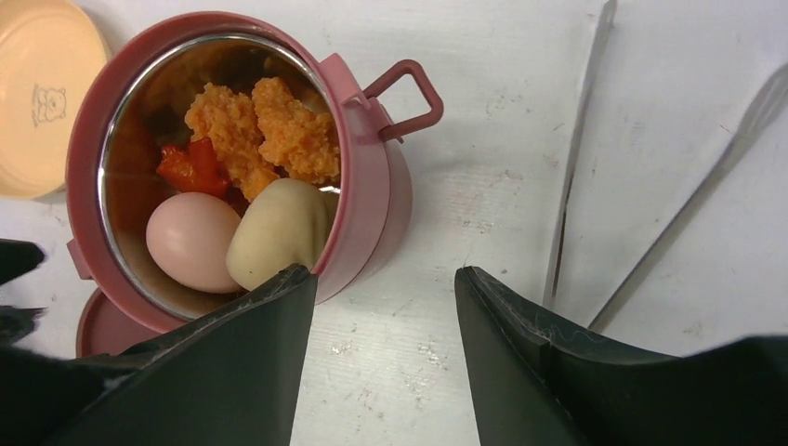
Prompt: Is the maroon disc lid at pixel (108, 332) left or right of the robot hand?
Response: Left.

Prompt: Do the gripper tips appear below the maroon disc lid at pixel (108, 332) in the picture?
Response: No.

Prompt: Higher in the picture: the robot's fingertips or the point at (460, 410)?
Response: The robot's fingertips.

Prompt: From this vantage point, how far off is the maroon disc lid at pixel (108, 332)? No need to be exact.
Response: 380 millimetres.

